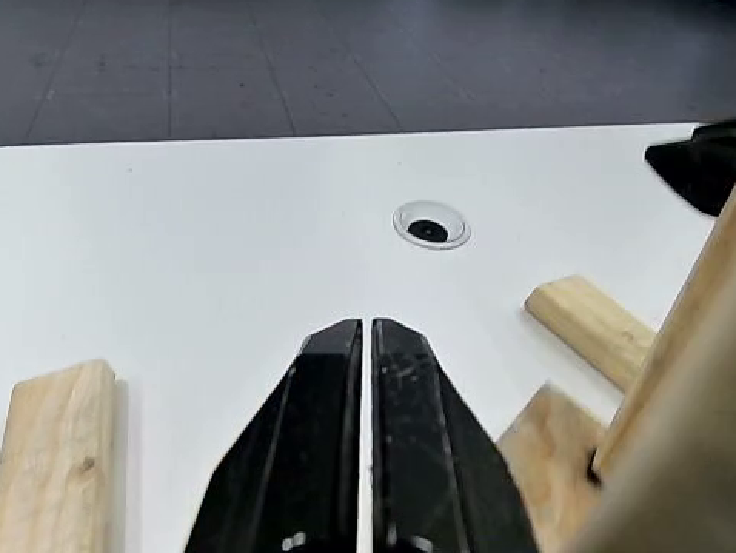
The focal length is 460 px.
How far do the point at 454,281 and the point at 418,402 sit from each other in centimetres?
26.6

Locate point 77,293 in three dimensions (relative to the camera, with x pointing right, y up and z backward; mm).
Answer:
(-172, -11, -282)

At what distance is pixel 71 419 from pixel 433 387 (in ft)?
0.631

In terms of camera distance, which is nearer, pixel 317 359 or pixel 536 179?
pixel 317 359

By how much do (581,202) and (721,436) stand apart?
37.1 cm

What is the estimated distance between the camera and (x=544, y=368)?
0.902 ft

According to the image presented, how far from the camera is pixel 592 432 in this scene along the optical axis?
0.215 m

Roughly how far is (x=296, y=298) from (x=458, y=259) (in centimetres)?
12.5

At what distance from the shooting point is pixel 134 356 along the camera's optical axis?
0.252 m

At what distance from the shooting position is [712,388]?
9.0cm

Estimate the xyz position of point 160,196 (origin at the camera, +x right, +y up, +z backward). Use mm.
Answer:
(-156, 60, -362)

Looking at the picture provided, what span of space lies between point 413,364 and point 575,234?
35.3cm

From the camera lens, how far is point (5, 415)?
0.220 m

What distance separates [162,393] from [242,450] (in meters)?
0.200

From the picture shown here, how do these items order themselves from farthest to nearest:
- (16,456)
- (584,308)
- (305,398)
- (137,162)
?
(137,162) → (584,308) → (16,456) → (305,398)

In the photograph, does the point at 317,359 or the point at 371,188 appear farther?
the point at 371,188

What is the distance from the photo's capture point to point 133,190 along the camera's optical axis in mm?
365

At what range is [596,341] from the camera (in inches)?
10.72

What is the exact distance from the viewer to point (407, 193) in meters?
0.404

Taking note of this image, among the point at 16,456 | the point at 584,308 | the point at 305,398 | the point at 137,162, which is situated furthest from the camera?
the point at 137,162

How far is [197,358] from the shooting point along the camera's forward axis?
25.5cm

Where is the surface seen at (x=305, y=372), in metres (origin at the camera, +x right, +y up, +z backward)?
(-0.010, -0.015, -0.073)

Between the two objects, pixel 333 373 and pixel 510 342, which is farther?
pixel 510 342
